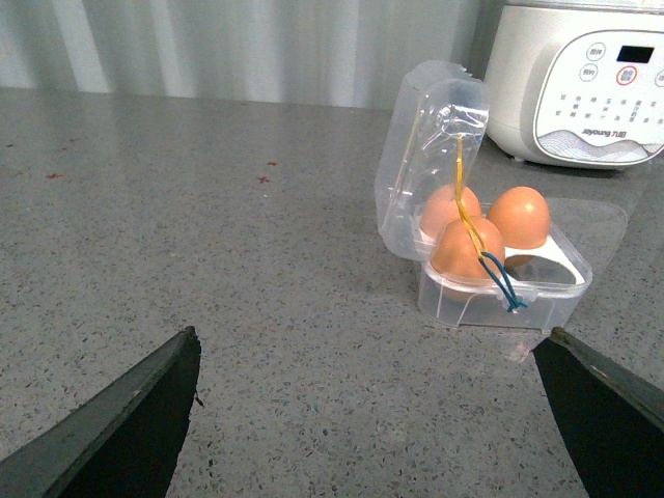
Give the depth of the surface at column 141, row 372 relative to the camera. Use millimetres. Leave out the unit.
=> 80
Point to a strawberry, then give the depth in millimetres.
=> Not visible.
I'd like the distance from the camera to the surface at column 310, row 111. Use millimetres. Leave out the unit.
=> 687
box visible? Write 1 for yes and 0 for no.
=> 1
